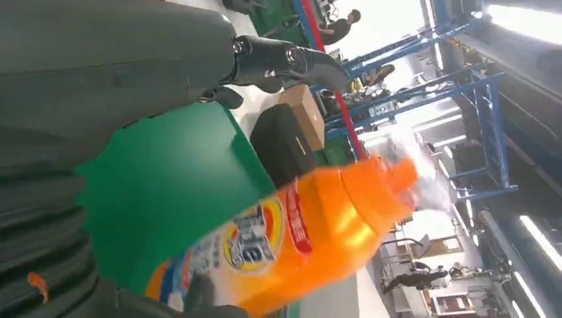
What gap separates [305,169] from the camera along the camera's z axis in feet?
2.716

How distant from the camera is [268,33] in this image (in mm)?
2118
